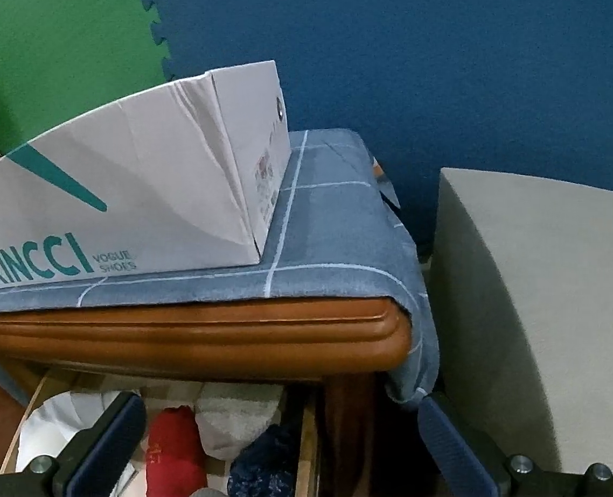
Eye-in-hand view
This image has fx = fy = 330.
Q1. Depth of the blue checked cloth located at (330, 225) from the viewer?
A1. 22.3 centimeters

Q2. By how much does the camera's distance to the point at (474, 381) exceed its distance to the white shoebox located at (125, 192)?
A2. 8.3 centimeters

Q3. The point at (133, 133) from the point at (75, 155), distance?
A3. 4.2 centimeters

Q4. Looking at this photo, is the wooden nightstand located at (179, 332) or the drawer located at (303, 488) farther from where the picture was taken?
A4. the drawer

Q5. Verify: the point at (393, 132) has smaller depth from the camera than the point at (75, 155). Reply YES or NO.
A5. NO

